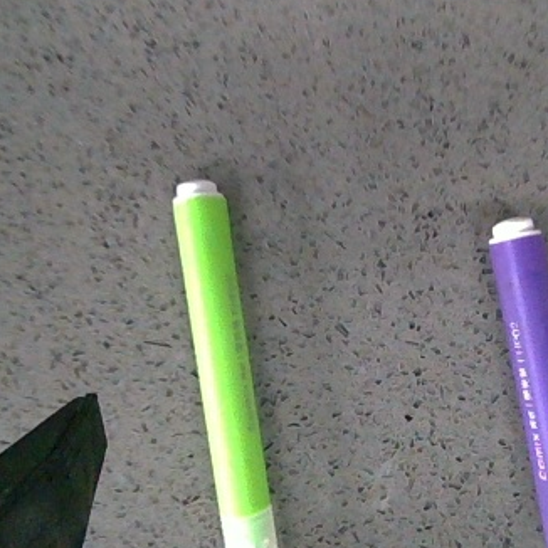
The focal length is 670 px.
The TCP must translate sideways to align with the purple pen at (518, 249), by 2.0 inches right.
The gripper's remaining advance to be level with the purple pen is 3.5 inches.
